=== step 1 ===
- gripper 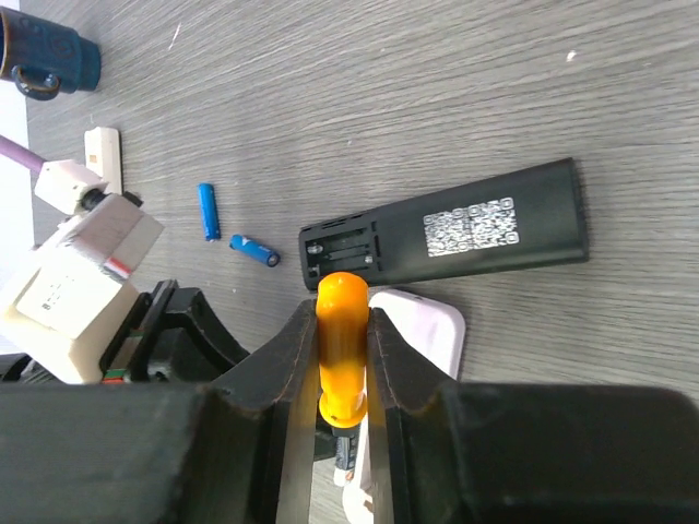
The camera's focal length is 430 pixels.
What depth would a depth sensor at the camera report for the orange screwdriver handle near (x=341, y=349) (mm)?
The depth is 131 mm.
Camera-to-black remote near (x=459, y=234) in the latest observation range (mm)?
182 mm from the camera.
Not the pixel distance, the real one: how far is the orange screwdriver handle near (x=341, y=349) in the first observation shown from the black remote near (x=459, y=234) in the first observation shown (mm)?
Just about 80 mm.
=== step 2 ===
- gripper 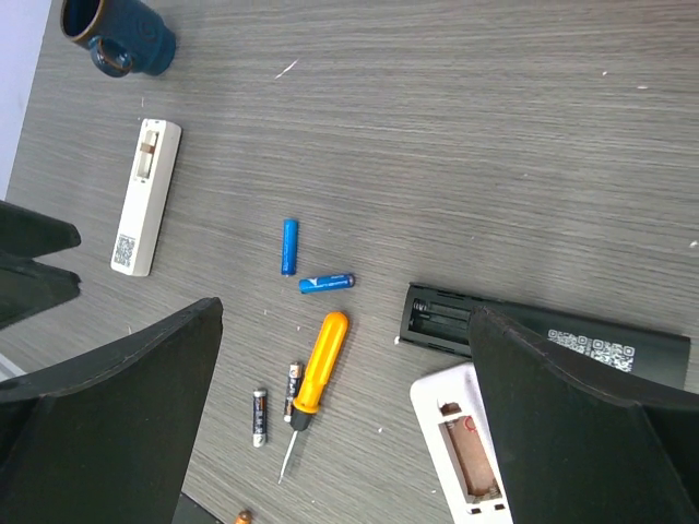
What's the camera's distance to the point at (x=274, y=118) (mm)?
It's about 357 mm away.
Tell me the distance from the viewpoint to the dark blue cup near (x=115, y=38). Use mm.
I'd estimate 372 mm.
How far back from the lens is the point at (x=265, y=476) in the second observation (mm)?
It's 328 mm away.
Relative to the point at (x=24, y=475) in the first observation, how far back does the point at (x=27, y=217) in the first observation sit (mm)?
Something like 622 mm.
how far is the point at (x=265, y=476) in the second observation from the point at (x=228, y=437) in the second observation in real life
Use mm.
The distance is about 46 mm.
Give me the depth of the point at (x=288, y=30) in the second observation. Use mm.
That's 359 mm.
